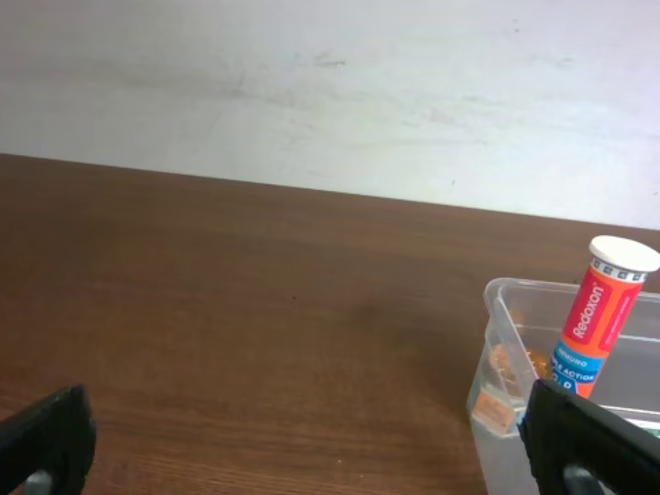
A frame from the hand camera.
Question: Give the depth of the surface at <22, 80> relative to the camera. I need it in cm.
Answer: Its depth is about 58.1 cm.

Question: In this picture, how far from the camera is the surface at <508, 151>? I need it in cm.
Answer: Close to 59.0 cm.

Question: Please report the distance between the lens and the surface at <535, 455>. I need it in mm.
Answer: Roughly 93 mm from the viewpoint.

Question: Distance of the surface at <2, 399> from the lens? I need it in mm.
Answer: It's about 283 mm away.

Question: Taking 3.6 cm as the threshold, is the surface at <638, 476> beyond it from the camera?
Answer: Yes.

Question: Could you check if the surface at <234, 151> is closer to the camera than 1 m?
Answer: Yes.

